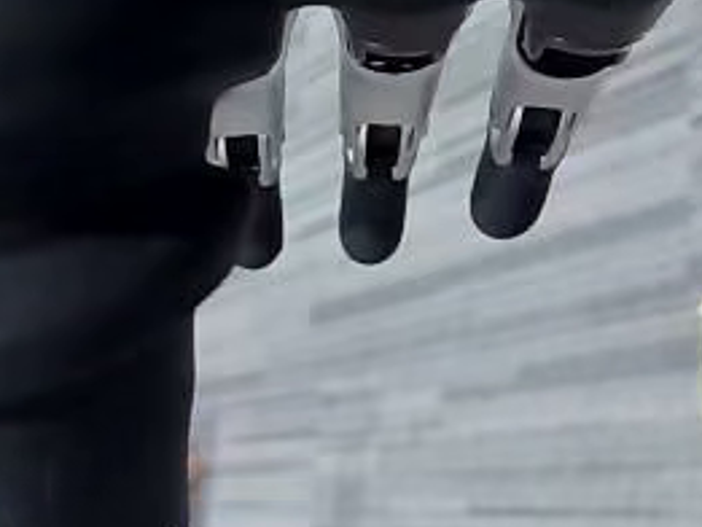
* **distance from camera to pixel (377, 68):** 5.5 inches
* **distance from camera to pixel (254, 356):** 51.4 inches
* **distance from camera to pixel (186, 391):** 3.1 inches
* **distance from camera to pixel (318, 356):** 45.9 inches
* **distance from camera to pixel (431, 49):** 5.2 inches
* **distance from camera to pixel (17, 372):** 2.3 inches
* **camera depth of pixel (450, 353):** 37.8 inches
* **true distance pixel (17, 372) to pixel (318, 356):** 43.9 inches
